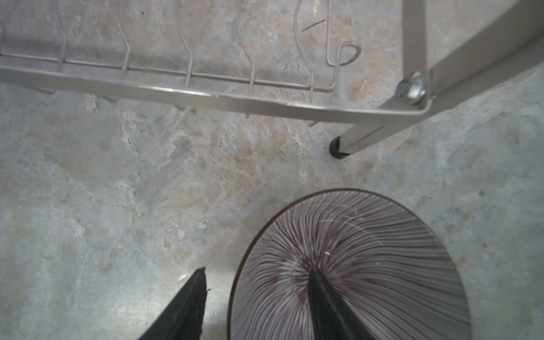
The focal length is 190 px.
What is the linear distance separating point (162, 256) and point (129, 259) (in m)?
0.023

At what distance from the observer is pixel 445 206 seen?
0.505 ft

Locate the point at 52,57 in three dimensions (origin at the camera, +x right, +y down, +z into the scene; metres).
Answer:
(-0.163, -0.084, 0.152)

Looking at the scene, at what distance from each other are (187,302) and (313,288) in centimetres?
4.9

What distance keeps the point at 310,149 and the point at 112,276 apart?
171 mm

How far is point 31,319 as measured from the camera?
0.131 m

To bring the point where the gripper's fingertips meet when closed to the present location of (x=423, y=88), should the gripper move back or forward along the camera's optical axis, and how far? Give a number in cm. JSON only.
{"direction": "back", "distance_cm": 2.4}

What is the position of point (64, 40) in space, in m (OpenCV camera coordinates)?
(-0.154, -0.098, 0.153)

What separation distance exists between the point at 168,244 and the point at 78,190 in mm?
77

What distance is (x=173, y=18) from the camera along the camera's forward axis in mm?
160

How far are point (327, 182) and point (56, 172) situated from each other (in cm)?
20.6

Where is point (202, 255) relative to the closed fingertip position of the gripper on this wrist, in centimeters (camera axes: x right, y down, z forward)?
(-3.9, 0.9, 4.6)

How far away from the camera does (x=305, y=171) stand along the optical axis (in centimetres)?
15.1

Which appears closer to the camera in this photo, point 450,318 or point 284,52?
point 450,318

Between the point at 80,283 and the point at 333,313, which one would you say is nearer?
the point at 333,313

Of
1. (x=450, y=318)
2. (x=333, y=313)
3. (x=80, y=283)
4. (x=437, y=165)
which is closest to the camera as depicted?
(x=333, y=313)

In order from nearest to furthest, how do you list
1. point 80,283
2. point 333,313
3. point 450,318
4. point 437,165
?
point 333,313 < point 450,318 < point 80,283 < point 437,165

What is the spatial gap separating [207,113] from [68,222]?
0.412 feet

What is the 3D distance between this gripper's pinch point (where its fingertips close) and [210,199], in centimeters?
6.8

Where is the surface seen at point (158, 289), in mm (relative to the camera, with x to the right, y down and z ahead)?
(-70, 80, 137)

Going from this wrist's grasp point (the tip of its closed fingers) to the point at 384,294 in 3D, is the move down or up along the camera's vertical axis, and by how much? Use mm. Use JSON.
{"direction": "down", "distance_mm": 21}

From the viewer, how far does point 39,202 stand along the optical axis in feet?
0.457

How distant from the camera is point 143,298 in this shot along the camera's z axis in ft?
0.445

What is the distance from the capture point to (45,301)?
13.2 cm

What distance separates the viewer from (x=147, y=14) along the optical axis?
160 mm

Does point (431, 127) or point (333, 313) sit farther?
point (431, 127)

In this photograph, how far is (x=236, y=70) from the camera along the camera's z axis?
0.518ft
